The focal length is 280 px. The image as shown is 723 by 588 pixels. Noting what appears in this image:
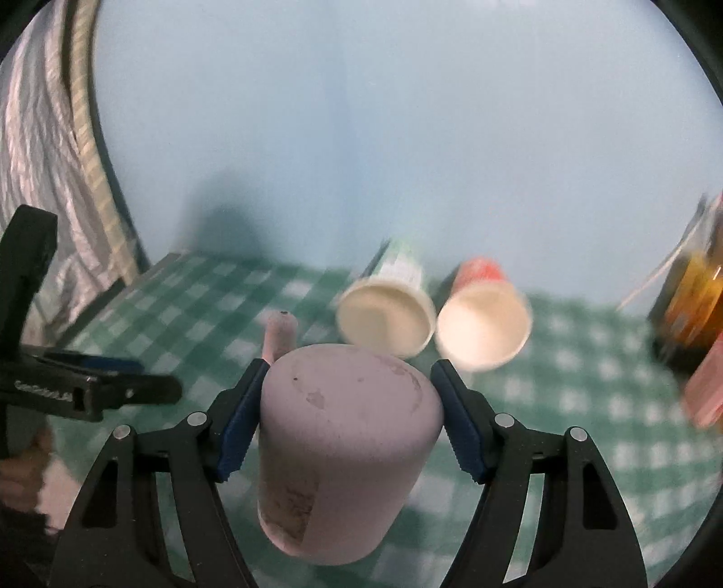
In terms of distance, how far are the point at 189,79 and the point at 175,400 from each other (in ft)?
1.373

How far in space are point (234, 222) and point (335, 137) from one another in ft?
0.684

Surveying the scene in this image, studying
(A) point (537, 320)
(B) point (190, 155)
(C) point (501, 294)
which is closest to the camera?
(C) point (501, 294)

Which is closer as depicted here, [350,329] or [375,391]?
[375,391]

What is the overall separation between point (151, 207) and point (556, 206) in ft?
2.174

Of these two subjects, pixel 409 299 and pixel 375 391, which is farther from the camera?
pixel 409 299

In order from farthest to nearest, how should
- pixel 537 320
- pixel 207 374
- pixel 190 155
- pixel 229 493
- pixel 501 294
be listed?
pixel 190 155, pixel 537 320, pixel 207 374, pixel 501 294, pixel 229 493

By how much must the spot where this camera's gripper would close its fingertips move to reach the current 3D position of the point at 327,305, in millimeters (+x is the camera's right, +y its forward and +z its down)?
(-29, 200, -23)

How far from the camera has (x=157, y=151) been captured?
1.152ft

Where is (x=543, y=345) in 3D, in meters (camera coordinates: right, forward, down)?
(0.218, 0.259, 0.058)

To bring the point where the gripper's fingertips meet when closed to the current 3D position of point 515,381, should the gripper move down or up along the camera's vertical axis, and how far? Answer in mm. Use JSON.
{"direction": "down", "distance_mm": 48}

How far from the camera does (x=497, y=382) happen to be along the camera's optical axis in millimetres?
230

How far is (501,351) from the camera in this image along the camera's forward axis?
0.240 metres

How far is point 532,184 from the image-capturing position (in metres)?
0.247

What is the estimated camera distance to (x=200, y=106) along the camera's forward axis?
290mm

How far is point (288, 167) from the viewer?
0.323 metres

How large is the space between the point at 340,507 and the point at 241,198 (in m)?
0.393

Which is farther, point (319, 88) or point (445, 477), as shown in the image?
point (319, 88)

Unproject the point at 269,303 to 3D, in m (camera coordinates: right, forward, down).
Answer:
(-0.101, 0.336, 0.011)

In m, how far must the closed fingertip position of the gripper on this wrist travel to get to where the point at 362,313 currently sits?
0.140

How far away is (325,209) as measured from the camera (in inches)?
13.61

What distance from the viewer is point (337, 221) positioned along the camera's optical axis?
1.151 feet

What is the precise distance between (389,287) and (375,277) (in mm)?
26

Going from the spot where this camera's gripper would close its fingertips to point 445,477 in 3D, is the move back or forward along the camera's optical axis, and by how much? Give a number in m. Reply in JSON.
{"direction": "forward", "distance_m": 0.036}

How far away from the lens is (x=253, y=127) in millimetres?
299

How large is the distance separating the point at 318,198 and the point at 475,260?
0.204 m

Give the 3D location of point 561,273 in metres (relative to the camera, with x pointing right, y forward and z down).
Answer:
(0.277, 0.291, -0.028)
